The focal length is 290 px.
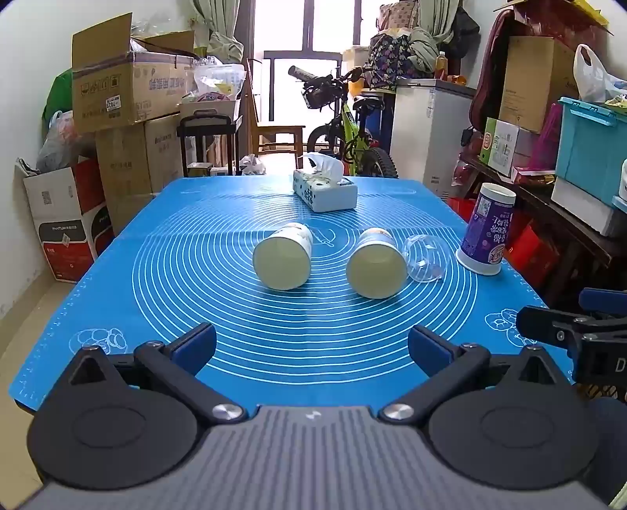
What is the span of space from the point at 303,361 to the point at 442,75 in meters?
1.628

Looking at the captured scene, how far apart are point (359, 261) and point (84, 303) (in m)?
0.353

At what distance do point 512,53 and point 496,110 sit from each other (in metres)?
0.308

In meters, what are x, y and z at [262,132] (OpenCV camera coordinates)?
(-0.377, -0.905, 1.976)

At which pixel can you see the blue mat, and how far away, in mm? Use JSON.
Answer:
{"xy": [157, 275], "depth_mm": 352}

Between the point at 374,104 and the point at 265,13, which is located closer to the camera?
the point at 374,104

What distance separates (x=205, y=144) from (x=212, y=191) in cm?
76.5

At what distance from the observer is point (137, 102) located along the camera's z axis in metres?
0.655

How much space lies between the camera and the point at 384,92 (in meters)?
1.785

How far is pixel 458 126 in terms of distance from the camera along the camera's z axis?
1.309m

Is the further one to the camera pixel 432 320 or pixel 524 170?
pixel 524 170

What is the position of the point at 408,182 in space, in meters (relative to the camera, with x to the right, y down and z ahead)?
(0.256, -0.203, 0.753)

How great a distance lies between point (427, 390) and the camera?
6.9cm

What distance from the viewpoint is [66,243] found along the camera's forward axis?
862 mm

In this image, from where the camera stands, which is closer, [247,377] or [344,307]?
[247,377]

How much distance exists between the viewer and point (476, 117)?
1151 mm

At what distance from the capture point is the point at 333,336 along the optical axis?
0.928 ft

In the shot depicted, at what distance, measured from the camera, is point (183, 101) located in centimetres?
81.4
